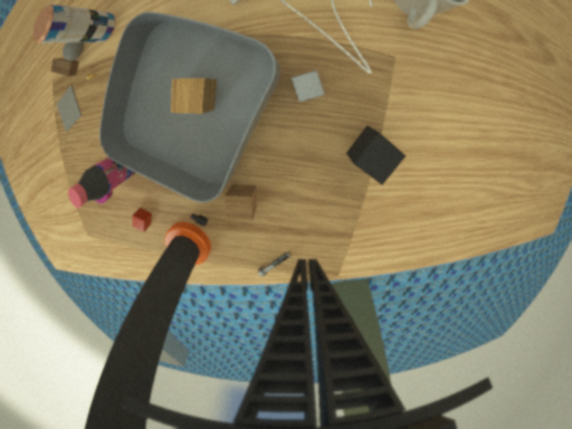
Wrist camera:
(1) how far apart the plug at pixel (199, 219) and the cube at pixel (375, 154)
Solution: 11.1in.
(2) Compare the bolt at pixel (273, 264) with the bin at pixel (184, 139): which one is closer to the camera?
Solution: The bin.
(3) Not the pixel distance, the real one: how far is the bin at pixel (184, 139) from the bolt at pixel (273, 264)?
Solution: 10.0in.
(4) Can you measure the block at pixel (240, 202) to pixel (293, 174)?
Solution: 3.3in.
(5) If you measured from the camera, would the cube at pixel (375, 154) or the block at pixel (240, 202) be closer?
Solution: The cube.
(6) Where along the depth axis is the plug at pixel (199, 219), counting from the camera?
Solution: 13.7in.
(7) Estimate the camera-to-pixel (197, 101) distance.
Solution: 8.6in.
